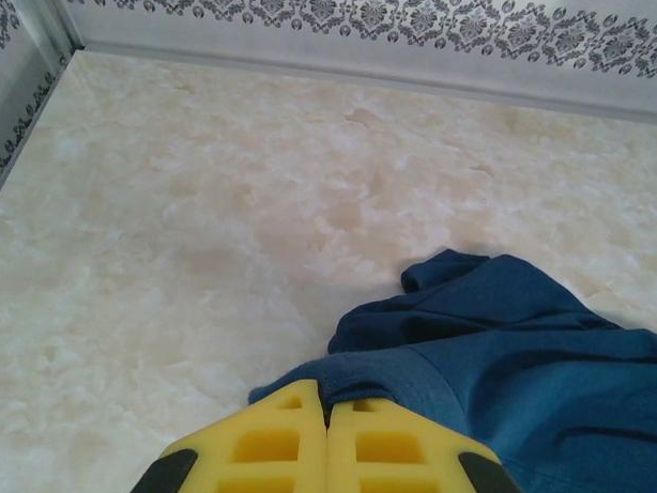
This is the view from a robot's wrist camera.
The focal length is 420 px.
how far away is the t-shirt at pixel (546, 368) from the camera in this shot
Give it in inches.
Somewhere near 13.0in.
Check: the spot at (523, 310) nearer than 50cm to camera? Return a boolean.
true
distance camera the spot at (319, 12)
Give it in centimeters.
Roughly 50.0cm from the viewpoint.
